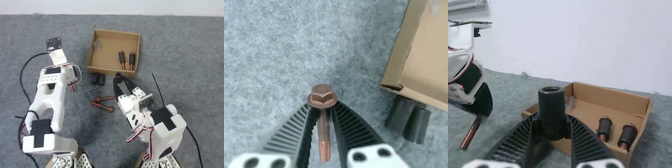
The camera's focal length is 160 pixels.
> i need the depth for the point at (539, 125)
I'd estimate 4 inches.
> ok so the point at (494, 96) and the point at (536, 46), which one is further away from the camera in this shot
I'd go with the point at (536, 46).
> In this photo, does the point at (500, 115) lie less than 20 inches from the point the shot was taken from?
Yes.
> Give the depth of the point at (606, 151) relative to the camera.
The camera is 3 inches from the point at (606, 151).
